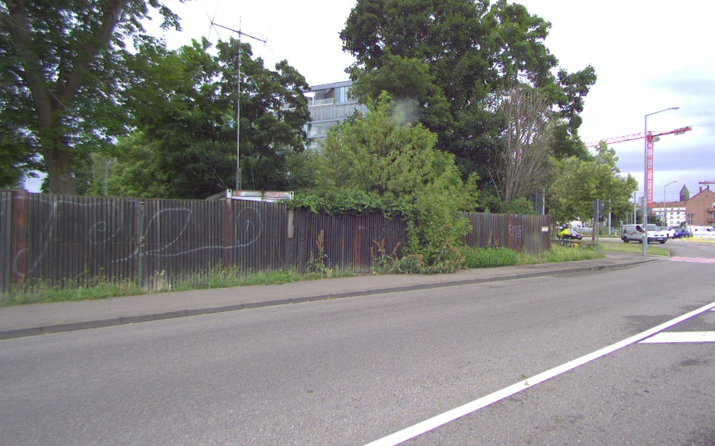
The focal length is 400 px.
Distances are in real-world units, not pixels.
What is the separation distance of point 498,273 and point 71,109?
15.3 m

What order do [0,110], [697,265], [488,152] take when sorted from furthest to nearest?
[488,152] → [697,265] → [0,110]

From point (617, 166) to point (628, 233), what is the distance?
482 inches

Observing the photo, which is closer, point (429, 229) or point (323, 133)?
point (429, 229)

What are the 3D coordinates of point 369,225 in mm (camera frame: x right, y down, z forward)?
(378, 59, 12603)

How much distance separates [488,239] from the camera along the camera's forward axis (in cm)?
1628

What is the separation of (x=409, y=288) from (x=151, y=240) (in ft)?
19.9

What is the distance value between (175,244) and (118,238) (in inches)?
45.4

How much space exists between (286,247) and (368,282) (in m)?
2.59

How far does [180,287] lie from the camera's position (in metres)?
8.93

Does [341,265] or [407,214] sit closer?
[341,265]

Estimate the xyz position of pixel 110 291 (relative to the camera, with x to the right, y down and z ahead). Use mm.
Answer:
(-5073, 1344, 8218)

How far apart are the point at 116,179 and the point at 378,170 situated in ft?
121

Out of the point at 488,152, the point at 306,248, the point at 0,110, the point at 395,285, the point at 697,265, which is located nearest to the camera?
the point at 395,285

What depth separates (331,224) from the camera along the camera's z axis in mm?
11778

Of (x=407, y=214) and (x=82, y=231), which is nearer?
(x=82, y=231)

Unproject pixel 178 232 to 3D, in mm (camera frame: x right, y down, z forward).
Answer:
(-4147, 206, 9252)

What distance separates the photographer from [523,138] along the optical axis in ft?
62.2

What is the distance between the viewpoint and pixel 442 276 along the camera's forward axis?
1112 cm

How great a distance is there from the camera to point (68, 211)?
26.4 feet

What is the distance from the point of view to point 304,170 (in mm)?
31019

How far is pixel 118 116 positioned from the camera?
47.9 feet

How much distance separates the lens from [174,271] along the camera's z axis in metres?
9.23
